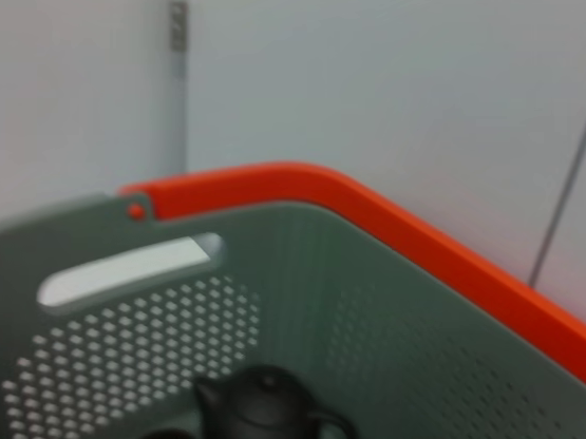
Input: Estimate the extra distance from the camera to the spot at [51, 165] compared with the spot at [486, 292]. Answer in cm. Format: JSON
Output: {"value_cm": 26.5}
Input: how far away is the teapot @ [259, 411] from the camera in this shot
Answer in cm. Format: JSON
Output: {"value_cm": 42.2}
Input: At what distance from the camera does the bin @ [412, 322] appear in cm? Format: JSON
Output: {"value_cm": 38.3}
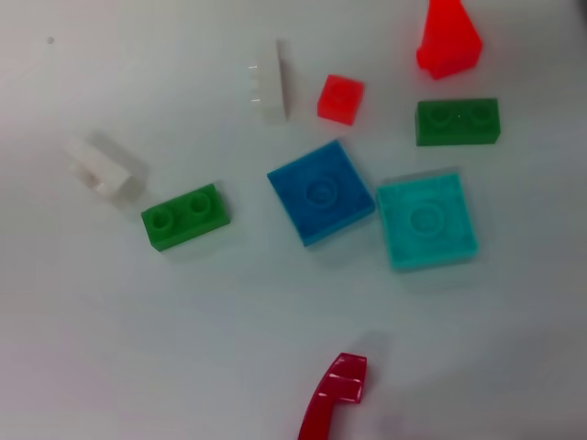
Input: how far away is the blue block @ [321, 192] from the camera in this shot
Answer in cm. Format: JSON
Output: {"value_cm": 21.9}
Input: At what distance from the camera does the spot at [566, 348] appear in cm? Format: JSON
Output: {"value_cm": 20.3}
